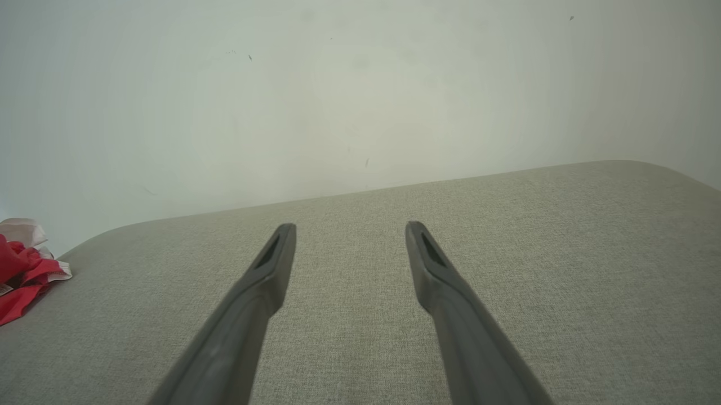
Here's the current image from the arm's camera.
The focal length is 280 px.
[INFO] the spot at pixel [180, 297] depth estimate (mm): 275
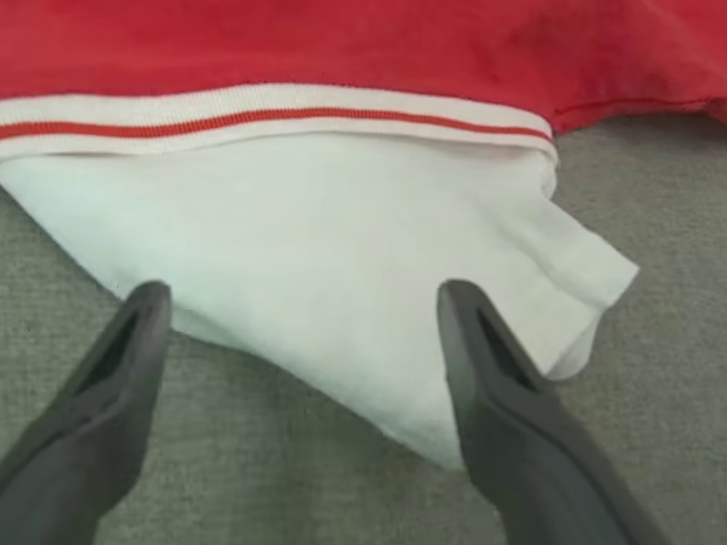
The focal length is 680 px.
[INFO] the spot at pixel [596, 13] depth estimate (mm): 206
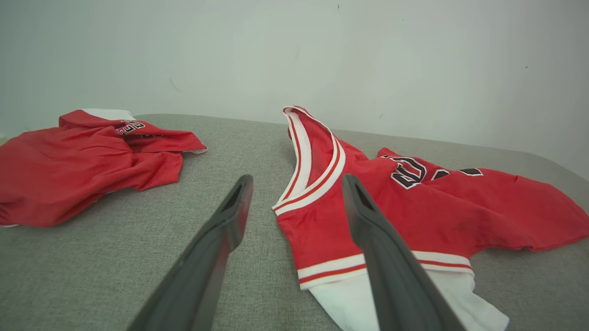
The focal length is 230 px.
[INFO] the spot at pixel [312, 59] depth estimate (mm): 547
